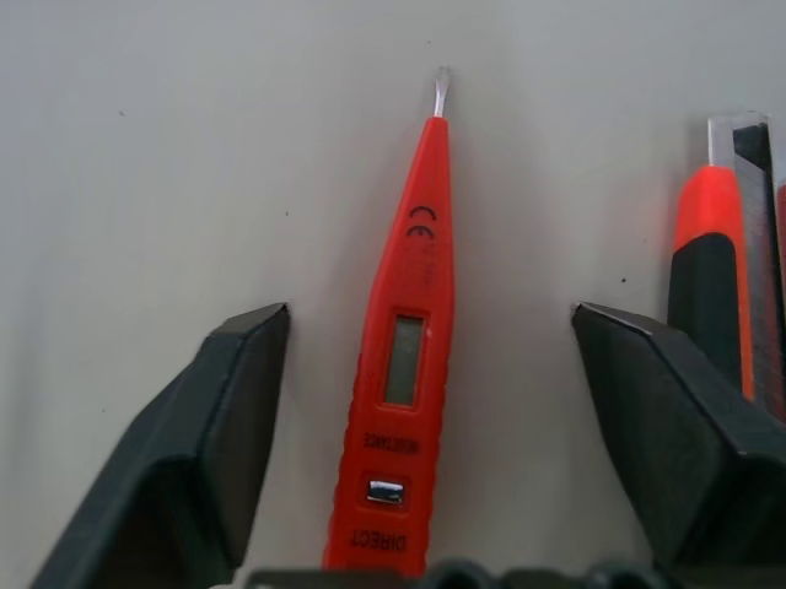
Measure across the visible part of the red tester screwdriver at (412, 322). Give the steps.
Real size ≈ 1.6 cm
Edge pixels: (367, 314), (451, 329)
Size in the image = √((451 − 367)² + (329 − 314)²) = 85 px
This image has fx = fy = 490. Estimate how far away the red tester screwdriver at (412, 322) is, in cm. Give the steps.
Distance from the camera = focal length × real size / size in the image = 490 × 1.6 / 85 = 9.2 cm
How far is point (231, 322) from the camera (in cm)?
9.0
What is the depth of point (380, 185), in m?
0.111
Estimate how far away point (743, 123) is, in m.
0.110
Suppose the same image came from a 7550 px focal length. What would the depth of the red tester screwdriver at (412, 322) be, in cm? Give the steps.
Distance from the camera = focal length × real size / size in the image = 7550 × 1.6 / 85 = 142.1 cm
